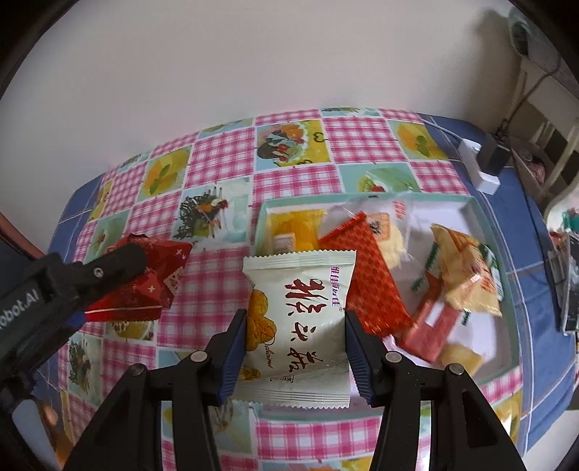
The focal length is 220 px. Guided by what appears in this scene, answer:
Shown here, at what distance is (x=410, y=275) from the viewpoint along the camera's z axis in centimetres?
21.8

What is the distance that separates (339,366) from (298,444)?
0.143 metres

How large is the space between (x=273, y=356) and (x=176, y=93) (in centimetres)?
47.3

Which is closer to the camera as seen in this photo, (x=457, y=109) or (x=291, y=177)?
(x=291, y=177)

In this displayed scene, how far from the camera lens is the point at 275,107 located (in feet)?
1.209

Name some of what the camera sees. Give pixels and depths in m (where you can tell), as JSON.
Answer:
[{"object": "yellow-beige packet", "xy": [466, 267], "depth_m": 0.147}, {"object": "orange-red packet", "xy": [369, 275], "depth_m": 0.175}, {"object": "pale green tray", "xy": [502, 275]}, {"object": "white snack packet", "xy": [296, 319], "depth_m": 0.104}, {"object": "white power adapter", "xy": [478, 163]}, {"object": "red packet", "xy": [152, 279]}]

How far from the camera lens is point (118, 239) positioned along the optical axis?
1.001ft

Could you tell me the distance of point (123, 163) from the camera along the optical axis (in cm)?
40.8

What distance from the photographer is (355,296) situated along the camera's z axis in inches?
6.76

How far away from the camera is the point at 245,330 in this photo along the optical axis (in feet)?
0.347

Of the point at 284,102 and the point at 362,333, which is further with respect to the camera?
the point at 284,102

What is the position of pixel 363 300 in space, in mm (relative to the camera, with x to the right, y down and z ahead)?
(55, 36, 167)

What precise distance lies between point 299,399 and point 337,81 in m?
0.466

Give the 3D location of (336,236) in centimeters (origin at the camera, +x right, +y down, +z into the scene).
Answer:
(4.1, -1.7, 20.9)

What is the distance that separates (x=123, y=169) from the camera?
0.395 meters

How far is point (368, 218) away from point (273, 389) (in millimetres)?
166

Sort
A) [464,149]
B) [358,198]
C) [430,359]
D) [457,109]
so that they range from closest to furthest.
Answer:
[430,359] < [358,198] < [464,149] < [457,109]

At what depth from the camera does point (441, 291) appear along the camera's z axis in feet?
0.563
